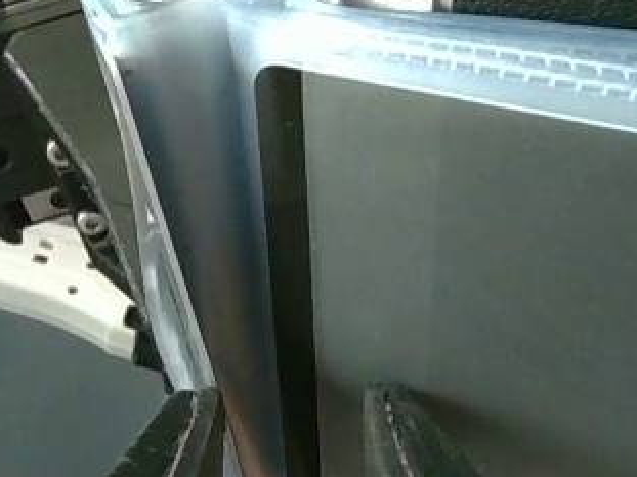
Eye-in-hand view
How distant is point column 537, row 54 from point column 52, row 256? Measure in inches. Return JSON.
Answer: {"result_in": 17.3}
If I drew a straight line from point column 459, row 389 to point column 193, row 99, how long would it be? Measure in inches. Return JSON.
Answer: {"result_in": 1.7}
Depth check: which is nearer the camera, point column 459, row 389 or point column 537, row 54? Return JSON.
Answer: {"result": "point column 537, row 54"}
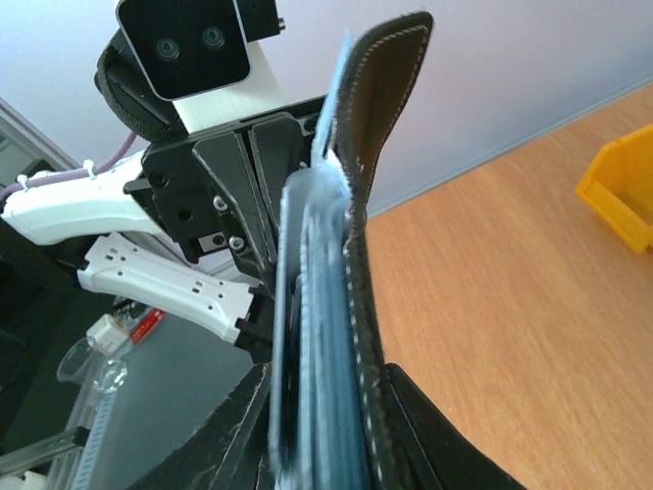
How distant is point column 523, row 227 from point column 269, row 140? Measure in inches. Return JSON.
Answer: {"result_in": 19.4}
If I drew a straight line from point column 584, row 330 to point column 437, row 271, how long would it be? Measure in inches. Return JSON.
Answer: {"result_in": 7.8}
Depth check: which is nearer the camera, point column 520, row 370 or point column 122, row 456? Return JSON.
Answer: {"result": "point column 520, row 370"}
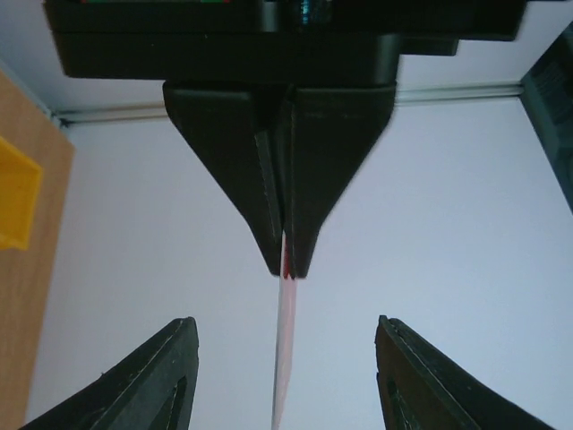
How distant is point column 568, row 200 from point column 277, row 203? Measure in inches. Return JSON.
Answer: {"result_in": 29.8}
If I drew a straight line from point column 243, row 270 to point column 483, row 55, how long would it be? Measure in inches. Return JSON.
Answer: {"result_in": 23.1}
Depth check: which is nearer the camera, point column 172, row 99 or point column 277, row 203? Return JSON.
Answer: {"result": "point column 172, row 99"}
